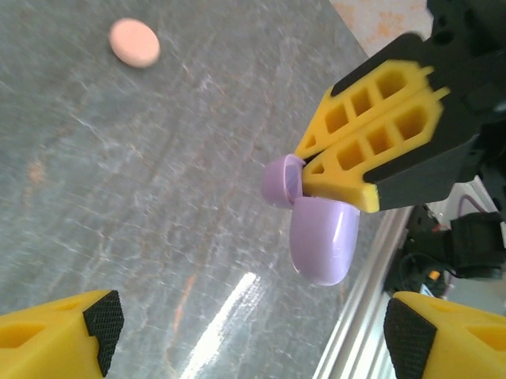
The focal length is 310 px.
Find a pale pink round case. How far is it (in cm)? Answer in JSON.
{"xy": [135, 41], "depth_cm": 31.8}
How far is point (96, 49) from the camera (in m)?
0.313
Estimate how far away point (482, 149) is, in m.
0.119
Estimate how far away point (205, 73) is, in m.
0.380
